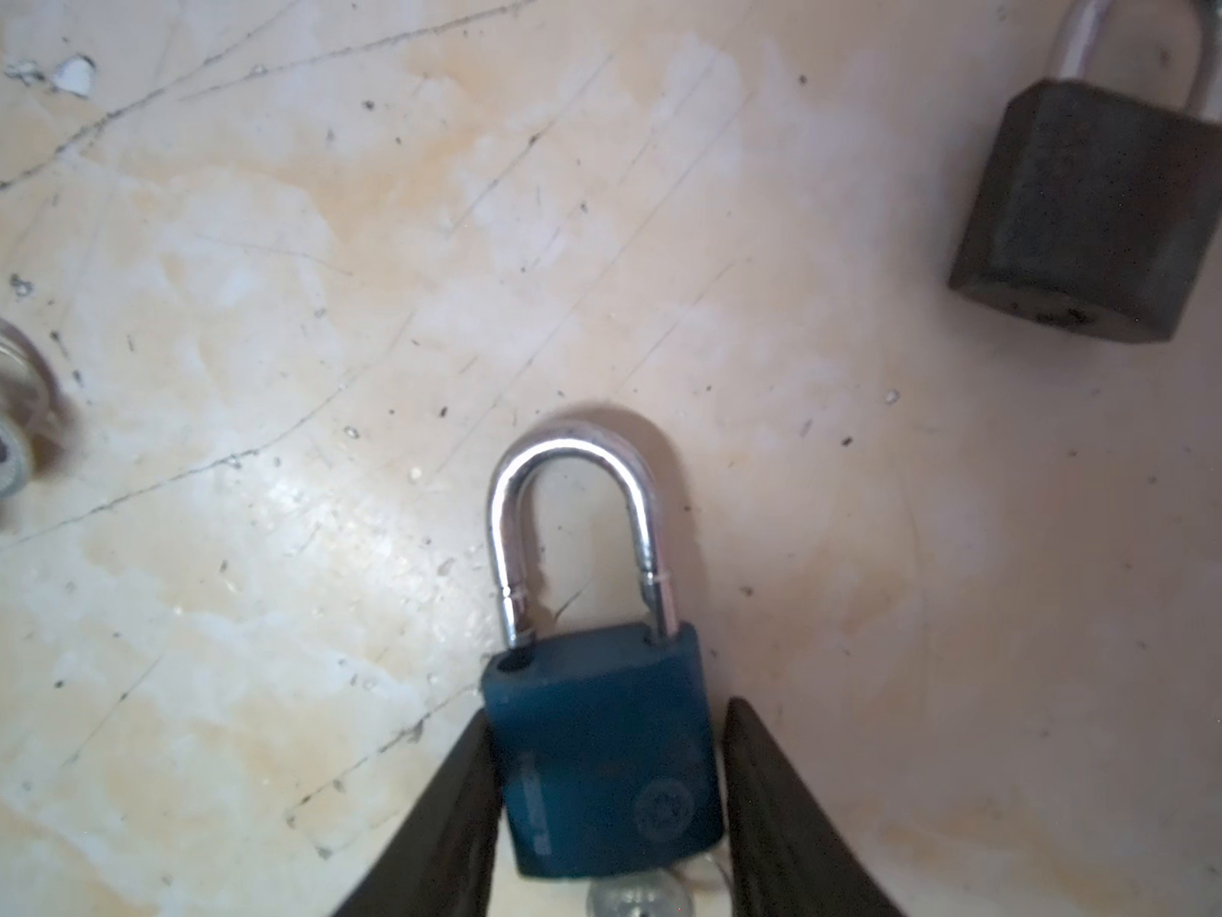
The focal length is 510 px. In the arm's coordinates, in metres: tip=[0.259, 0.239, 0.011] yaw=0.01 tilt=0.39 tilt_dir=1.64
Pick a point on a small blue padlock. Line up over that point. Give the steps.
Small blue padlock: pixel (600, 755)
Going straight down, the gripper lands at: (600, 741)
Offset right in the image ≈ 0.000 m
Offset up in the image ≈ 0.005 m (measured parallel to the ground, though from here the point appears below the landing spot)
Image right, in the arm's axes = (cos(yaw), sin(yaw)) = (cos(0.01), sin(0.01)) = (1.000, 0.010)
Image up, in the arm's axes = (-sin(yaw), cos(yaw)) = (-0.010, 1.000)
Move = offset right × image right + offset up × image up = 0.000 × (1.000, 0.010) + 0.005 × (-0.010, 1.000) = (0.000, 0.005) m
Target = tip + move = (0.259, 0.239) + (0.000, 0.005) = (0.259, 0.244) m
Length of the move = √(0.000² + 0.005²) = 0.005 m
Lined up already (within 0.02 m)? 0.005 < 0.02, so yes
